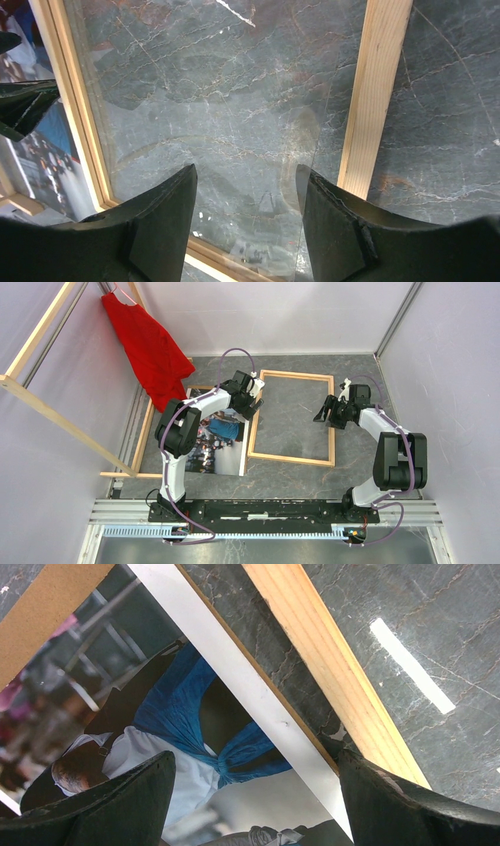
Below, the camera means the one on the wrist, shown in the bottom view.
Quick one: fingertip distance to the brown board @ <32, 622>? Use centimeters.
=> 12cm.
